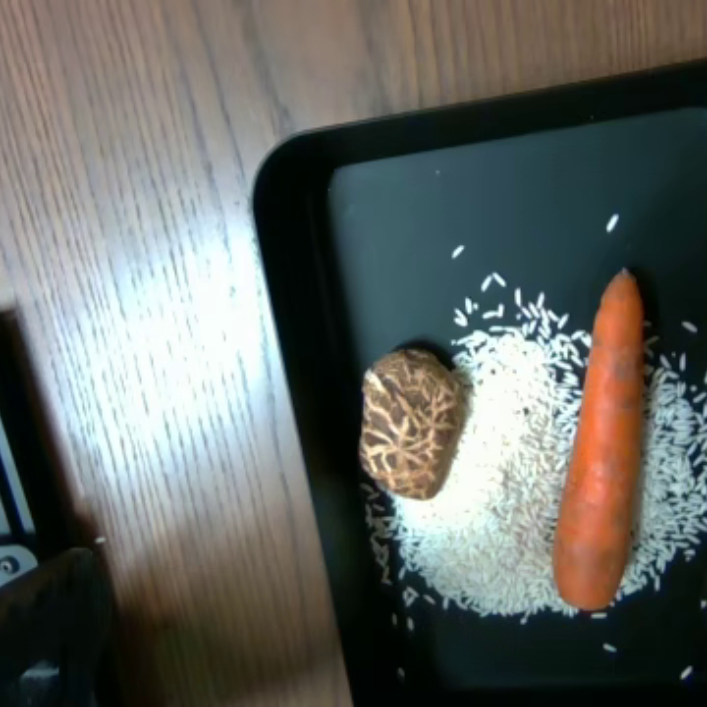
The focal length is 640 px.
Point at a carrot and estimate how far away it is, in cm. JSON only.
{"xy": [594, 513], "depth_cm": 25.2}
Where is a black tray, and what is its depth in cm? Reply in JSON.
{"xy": [668, 148], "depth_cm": 23.9}
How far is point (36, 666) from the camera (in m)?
0.078
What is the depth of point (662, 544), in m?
0.277
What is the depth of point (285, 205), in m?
0.248
